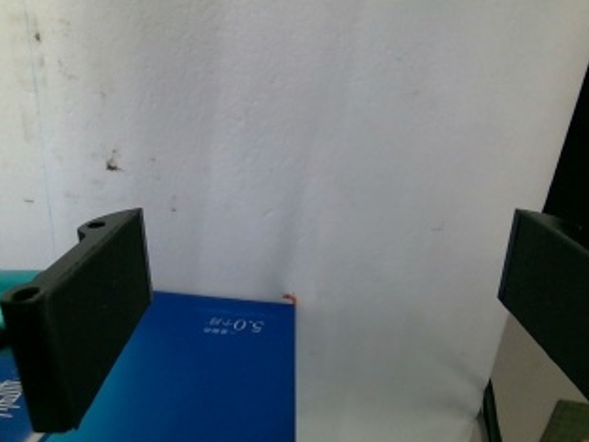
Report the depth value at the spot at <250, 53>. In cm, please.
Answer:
21.5 centimetres.
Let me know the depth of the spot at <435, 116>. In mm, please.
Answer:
227 millimetres.
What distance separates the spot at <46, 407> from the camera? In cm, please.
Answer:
6.9 centimetres.
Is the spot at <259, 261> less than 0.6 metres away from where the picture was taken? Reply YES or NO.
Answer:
YES.
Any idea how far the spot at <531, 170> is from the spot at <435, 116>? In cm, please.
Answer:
6.7 centimetres.
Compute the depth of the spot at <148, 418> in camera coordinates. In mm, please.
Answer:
170 millimetres.
